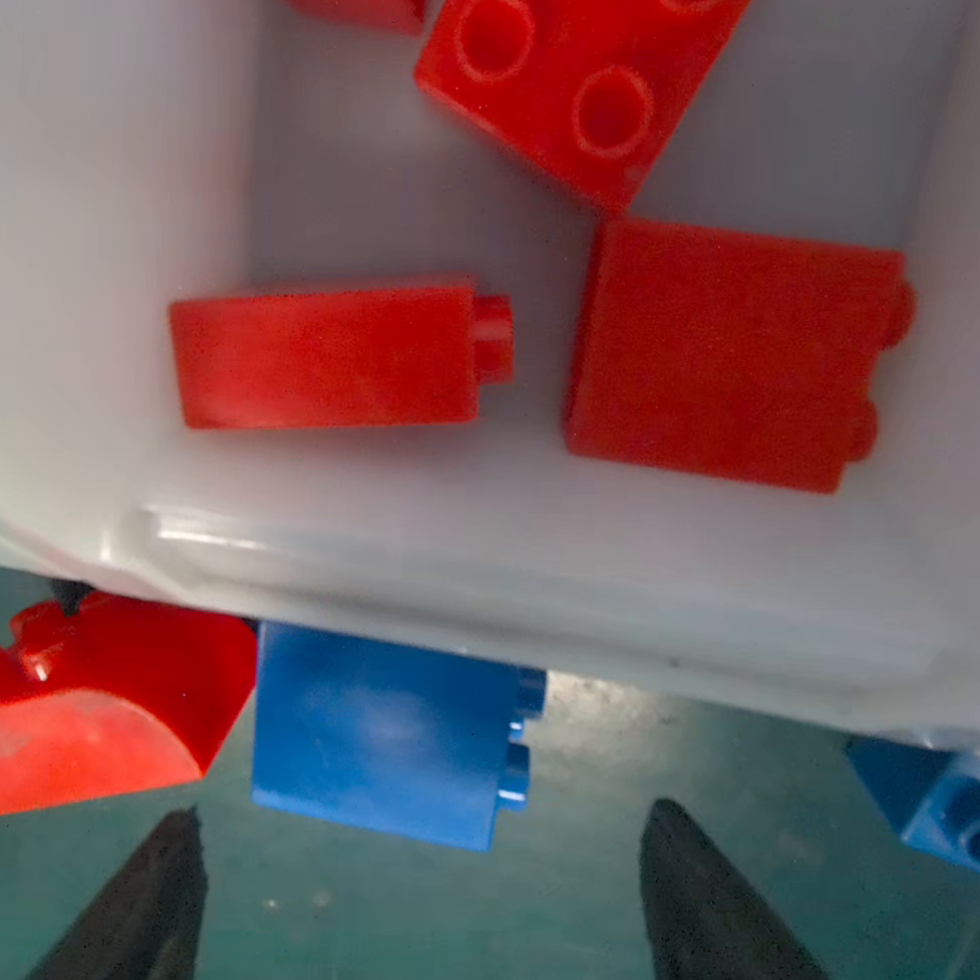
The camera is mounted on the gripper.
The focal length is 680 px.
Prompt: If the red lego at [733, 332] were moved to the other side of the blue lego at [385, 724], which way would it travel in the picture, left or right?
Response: left

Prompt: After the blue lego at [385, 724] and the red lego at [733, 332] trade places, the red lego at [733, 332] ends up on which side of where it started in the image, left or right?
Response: left

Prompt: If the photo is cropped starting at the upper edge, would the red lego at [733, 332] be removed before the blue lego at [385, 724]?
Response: yes

